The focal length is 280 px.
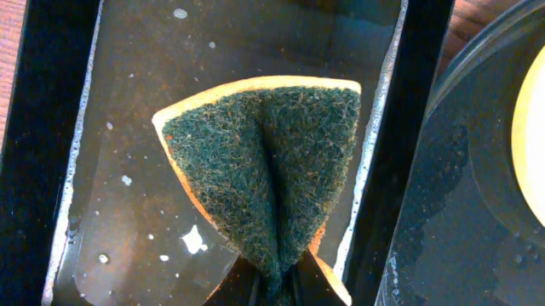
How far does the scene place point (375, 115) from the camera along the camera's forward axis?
0.550ft

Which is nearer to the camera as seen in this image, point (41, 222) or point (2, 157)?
point (2, 157)

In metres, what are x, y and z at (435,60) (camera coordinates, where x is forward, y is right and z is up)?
(0.134, 0.079, 0.045)

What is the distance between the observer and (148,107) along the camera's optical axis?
0.521ft

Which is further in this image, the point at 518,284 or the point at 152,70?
the point at 518,284

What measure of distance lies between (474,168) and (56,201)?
0.251 metres

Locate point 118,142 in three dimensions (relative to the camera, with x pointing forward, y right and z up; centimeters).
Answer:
(15.9, -9.0, 0.7)

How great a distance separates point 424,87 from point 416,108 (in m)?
0.011

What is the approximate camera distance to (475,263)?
0.590ft

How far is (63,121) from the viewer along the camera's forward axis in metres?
0.146

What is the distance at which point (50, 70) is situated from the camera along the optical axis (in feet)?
0.430

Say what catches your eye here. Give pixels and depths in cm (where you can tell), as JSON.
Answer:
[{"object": "rectangular tray", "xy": [47, 171], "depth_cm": 14.3}, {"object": "sponge", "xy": [265, 161]}]

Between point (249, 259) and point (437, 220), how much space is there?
15.1 centimetres

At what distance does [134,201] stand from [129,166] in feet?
0.069

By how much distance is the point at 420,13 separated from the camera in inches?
5.99

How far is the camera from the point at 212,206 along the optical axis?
72 millimetres

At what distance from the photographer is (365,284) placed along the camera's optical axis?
0.517 ft

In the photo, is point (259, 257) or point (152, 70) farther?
point (152, 70)
